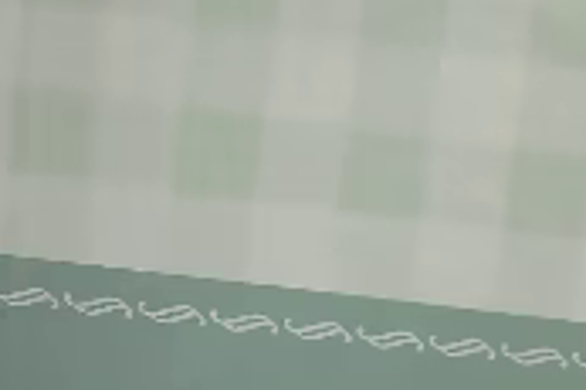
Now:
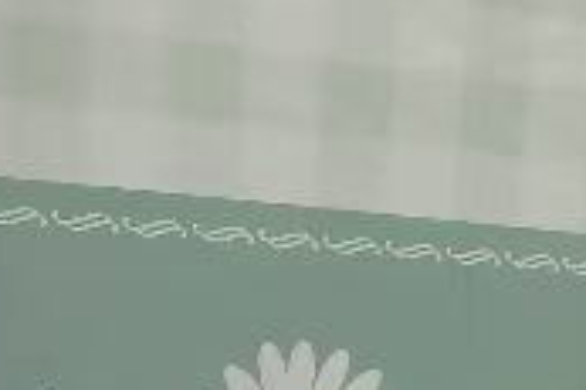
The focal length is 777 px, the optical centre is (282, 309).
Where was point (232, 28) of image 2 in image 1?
[410, 115]
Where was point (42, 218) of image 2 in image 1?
[201, 317]
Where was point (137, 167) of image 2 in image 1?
[301, 265]
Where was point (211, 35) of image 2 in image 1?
[388, 123]
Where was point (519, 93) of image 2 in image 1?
out of view
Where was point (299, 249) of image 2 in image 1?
[474, 357]
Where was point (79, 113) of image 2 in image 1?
[244, 207]
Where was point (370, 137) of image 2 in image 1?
[561, 234]
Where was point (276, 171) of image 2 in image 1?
[451, 271]
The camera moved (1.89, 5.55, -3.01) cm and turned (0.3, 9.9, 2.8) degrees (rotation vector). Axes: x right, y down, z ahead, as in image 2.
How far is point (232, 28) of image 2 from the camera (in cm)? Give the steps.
Match in image 1: (410, 115)
Lens distortion: small
Corrected for the turn = (410, 115) rotated by (-0.3, -9.9, -2.8) degrees = (265, 119)
Shift in y = 119 - 28 = 91 px
Pixels from centre = 119 - 309 = -190 px
Depth = (focal length · move down - pixels from centre · move ahead) / shift = (777 · 5.55 - (-190) · (-3.01)) / 91 = (4312.35 - 571.9) / 91 = 3740.45 / 91 = 41.1 cm
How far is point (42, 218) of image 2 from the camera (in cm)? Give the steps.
Match in image 1: (201, 317)
Lens distortion: small
Corrected for the turn = (201, 317) rotated by (-0.3, -9.9, -2.8) degrees = (62, 329)
Shift in y = 329 - 218 = 111 px
Pixels from centre = 329 - 309 = 20 px
Depth = (focal length · move down - pixels from centre · move ahead) / shift = (777 · 5.55 - 20 · (-3.01)) / 111 = (4312.35 - (-60.2)) / 111 = 4372.55 / 111 = 39.4 cm
